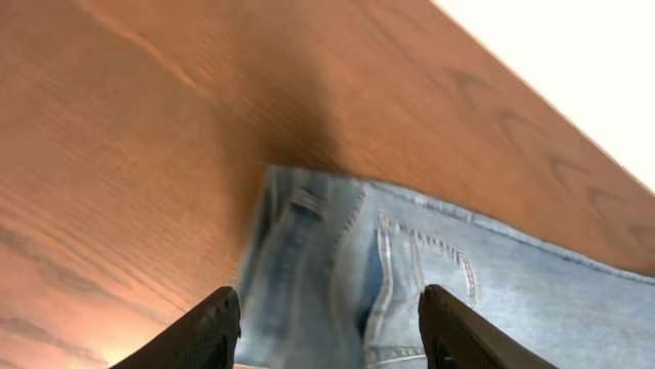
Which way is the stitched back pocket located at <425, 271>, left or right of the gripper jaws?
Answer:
The stitched back pocket located at <425, 271>? right.
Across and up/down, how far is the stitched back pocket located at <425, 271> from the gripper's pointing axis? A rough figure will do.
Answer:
Go 4in to the right and 7in down.
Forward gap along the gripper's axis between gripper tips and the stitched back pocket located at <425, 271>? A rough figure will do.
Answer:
The stitched back pocket located at <425, 271>: 9in.
